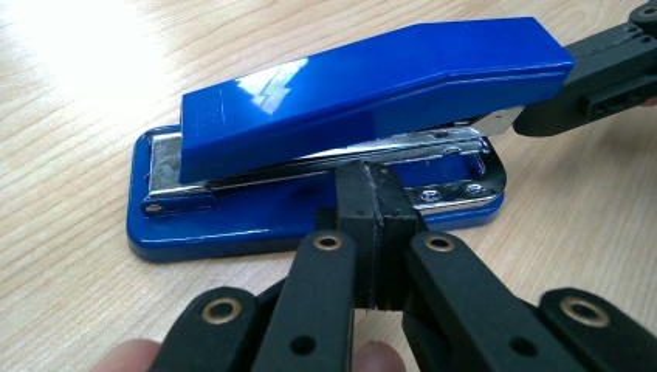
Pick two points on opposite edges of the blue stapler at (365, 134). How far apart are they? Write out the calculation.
Physical size ≈ 13.2 cm
Edges: (134, 164), (517, 116)
Apparent size = √((517 − 134)² + (164 − 116)²) = 386 px
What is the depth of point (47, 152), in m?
0.122
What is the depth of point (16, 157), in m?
0.120
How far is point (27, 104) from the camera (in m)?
0.133
